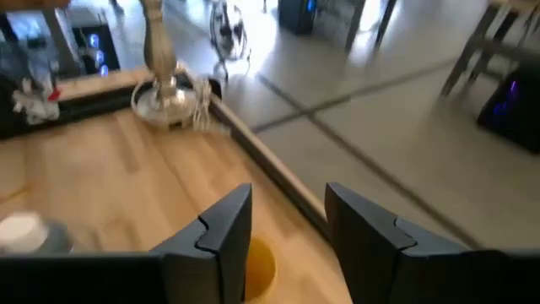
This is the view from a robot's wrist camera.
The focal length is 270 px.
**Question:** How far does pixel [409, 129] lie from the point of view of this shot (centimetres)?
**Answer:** Approximately 211.5 cm.

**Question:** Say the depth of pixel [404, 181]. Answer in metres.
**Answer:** That's 1.705 m.

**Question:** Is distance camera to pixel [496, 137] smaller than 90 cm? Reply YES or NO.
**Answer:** NO

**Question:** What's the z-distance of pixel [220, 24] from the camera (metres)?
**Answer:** That's 2.359 m.

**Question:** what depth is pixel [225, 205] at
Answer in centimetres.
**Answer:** About 8.2 cm.

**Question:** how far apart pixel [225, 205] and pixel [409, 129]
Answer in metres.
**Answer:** approx 2.322 m

